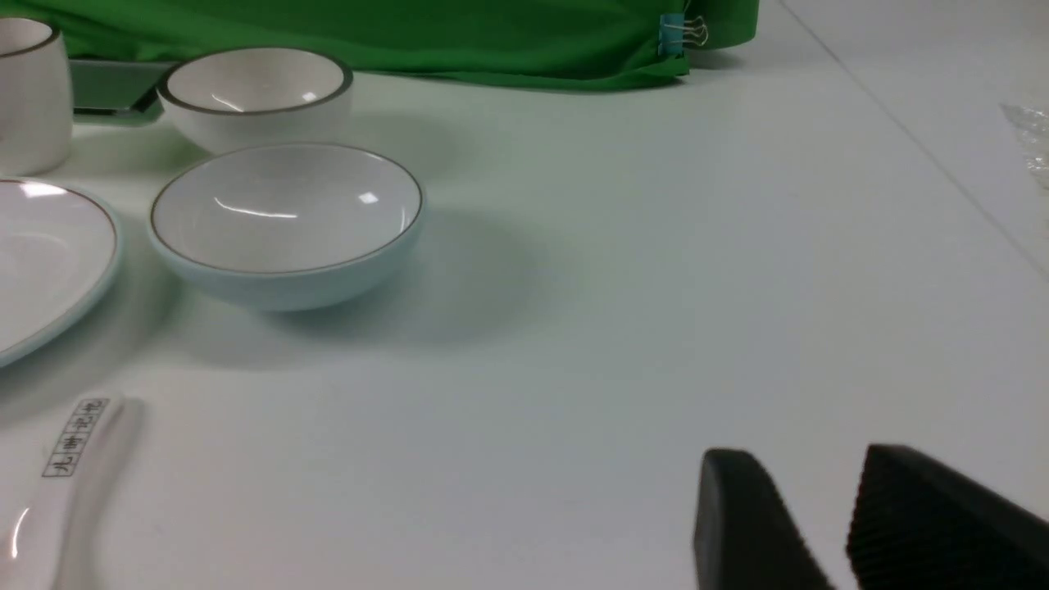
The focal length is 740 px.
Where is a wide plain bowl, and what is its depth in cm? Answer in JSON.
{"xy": [287, 221], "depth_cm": 43.4}
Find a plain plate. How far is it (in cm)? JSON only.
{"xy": [41, 261], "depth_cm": 37.2}
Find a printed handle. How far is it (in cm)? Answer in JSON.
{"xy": [58, 483], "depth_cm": 26.8}
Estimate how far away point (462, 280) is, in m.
0.39
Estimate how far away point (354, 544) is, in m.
0.26
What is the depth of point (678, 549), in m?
0.27
